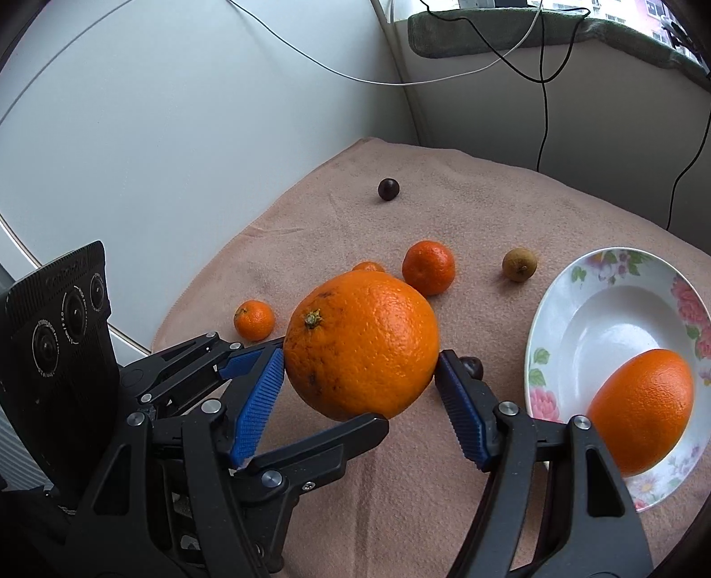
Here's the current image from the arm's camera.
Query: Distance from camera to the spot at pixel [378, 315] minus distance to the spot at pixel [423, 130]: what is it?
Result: -37.6 cm
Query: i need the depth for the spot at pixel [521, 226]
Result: 21.2 cm
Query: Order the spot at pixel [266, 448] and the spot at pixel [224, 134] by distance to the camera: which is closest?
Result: The spot at pixel [266, 448]
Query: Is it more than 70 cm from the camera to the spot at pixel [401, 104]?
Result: No
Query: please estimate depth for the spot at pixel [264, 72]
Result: 26.3 cm
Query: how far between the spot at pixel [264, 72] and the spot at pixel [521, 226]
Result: 35.2 cm
